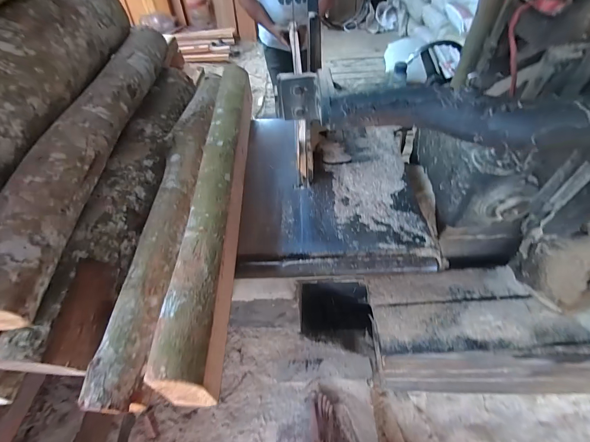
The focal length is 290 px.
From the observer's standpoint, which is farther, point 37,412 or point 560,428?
point 560,428

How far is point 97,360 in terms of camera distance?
1.681ft

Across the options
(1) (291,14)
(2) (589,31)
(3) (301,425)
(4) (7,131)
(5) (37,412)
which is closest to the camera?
(2) (589,31)

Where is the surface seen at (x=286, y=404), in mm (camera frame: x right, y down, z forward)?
(-37, 803, 1256)

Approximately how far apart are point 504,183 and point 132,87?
1096 mm

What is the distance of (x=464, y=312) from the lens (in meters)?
0.883

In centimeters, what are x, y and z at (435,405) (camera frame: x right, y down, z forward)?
(65.1, 85.4, 133.3)

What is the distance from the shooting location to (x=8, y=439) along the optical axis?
0.734 meters

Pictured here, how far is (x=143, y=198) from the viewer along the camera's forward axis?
836 mm

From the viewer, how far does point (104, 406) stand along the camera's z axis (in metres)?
0.467

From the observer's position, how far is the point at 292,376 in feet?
4.286

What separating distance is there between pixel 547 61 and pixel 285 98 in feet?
1.690

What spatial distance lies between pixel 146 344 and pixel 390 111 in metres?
0.621

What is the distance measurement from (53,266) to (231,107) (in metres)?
0.670

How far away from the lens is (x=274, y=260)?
794mm

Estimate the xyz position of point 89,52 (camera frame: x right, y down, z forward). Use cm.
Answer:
(-62.1, -50.9, 86.9)

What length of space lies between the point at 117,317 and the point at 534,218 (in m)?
0.922

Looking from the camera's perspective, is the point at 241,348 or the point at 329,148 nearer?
the point at 329,148

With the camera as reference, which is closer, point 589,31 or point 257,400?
point 589,31

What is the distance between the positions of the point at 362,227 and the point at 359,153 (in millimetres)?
338

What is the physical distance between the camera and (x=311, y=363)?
1.343 meters

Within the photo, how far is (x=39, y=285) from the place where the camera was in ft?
1.798

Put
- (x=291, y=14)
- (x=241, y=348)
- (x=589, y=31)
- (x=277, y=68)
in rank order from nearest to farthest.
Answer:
(x=589, y=31)
(x=241, y=348)
(x=291, y=14)
(x=277, y=68)
